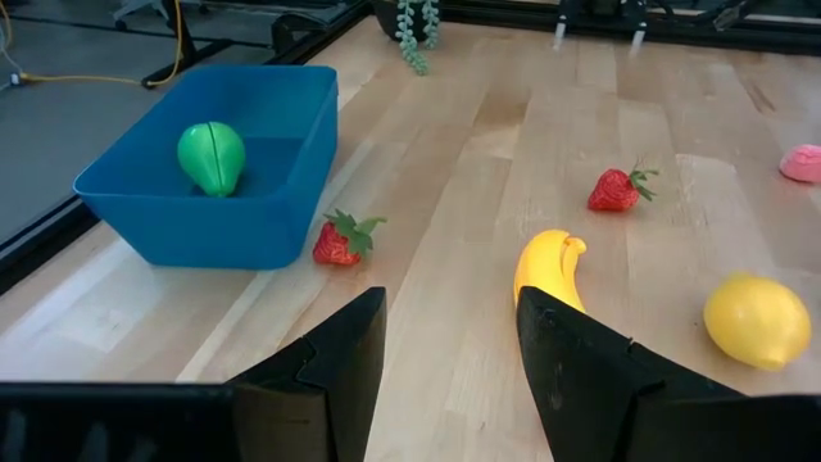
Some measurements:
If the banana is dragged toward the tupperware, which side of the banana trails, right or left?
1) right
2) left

1

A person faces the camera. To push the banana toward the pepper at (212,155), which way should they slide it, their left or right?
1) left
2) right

2

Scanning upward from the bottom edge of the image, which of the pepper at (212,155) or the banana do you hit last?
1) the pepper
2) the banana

1

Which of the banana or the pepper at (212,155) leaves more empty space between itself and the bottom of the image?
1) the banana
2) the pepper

2

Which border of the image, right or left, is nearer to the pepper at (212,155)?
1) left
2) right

1

